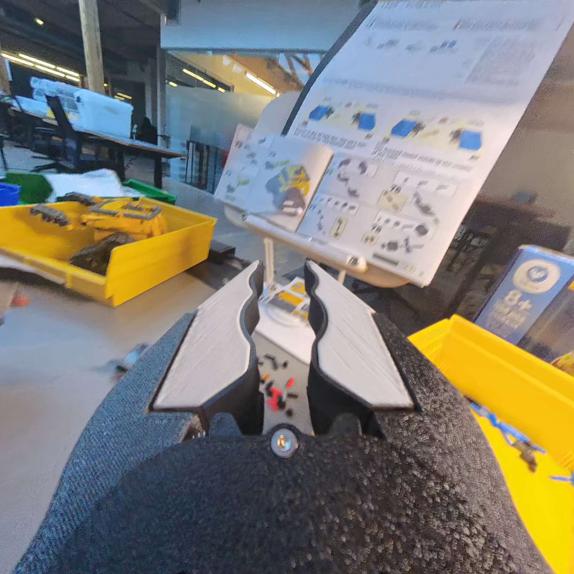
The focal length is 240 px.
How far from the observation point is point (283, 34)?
349.3 centimetres

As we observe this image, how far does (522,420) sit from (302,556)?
44.7cm

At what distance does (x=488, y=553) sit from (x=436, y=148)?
0.37 m

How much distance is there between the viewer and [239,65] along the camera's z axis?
4.67m

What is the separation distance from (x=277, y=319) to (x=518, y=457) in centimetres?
36.4

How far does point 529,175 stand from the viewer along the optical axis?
266.6 centimetres

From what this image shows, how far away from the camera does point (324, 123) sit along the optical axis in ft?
1.20

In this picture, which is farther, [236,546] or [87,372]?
[87,372]

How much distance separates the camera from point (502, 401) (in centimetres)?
34.0

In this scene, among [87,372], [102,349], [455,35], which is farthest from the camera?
[455,35]

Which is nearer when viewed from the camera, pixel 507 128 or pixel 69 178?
pixel 507 128

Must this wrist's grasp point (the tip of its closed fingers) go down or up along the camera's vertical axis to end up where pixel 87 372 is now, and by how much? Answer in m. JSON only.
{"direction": "down", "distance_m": 0.111}

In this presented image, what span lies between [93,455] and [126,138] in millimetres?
4270

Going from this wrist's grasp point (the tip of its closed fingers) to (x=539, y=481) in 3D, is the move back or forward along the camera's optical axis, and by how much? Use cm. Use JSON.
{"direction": "forward", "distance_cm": 12.1}

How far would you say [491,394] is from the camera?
34.8cm

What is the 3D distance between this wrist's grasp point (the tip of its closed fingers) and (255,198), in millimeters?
266

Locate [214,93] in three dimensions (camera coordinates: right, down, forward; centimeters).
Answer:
(-138.8, -372.7, 463.0)

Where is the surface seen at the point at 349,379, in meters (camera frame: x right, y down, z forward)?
(0.018, 0.027, 0.069)

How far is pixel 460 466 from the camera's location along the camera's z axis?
0.169 ft

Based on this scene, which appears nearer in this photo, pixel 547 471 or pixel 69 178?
pixel 547 471

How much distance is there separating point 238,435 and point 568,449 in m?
0.46

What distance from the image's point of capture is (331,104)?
0.37 metres

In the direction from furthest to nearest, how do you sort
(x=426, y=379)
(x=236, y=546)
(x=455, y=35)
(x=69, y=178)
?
(x=69, y=178) > (x=455, y=35) > (x=426, y=379) > (x=236, y=546)

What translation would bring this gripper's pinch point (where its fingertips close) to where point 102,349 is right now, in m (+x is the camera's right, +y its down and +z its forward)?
(-0.233, 0.094, 0.152)

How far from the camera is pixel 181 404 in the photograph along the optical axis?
0.206 feet

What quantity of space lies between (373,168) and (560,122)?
3819mm

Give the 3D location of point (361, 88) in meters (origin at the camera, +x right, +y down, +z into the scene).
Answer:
(0.109, -0.292, 0.354)
